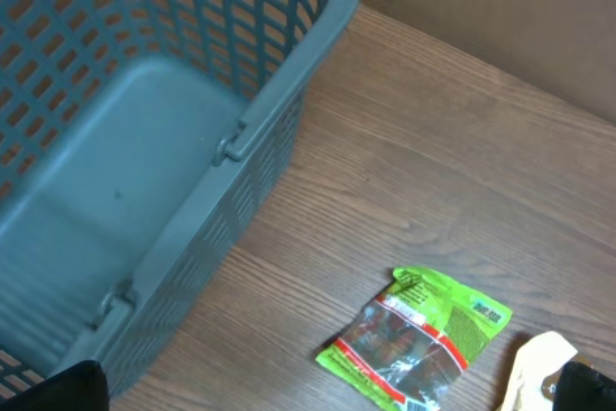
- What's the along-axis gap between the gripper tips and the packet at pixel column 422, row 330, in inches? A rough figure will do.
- 11 in.
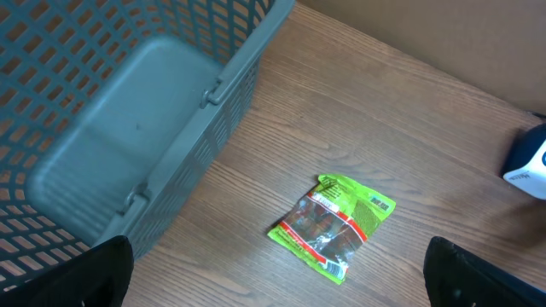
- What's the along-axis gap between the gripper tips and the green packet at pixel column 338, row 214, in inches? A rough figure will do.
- 11 in.
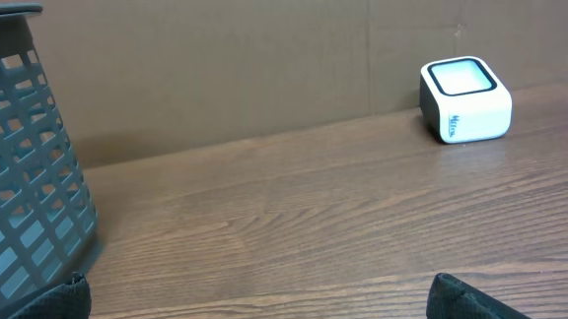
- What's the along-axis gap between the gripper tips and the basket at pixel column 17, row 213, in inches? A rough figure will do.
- 7 in.
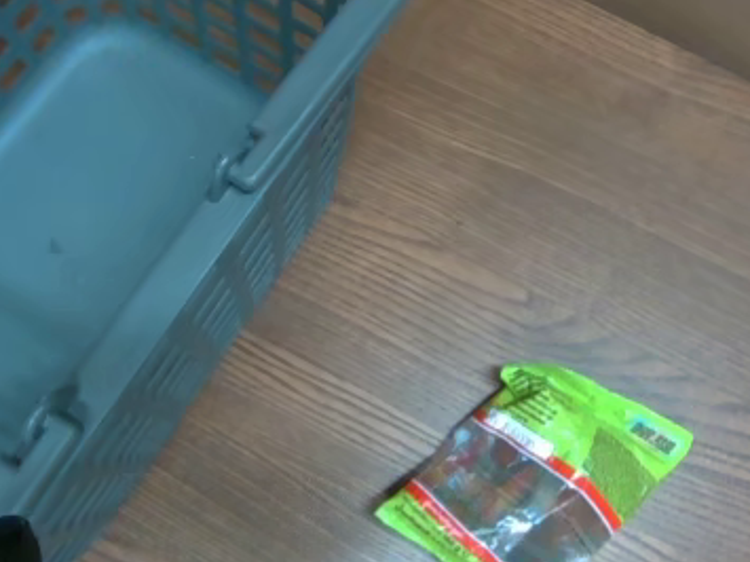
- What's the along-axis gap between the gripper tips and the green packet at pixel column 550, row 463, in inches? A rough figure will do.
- 11 in.
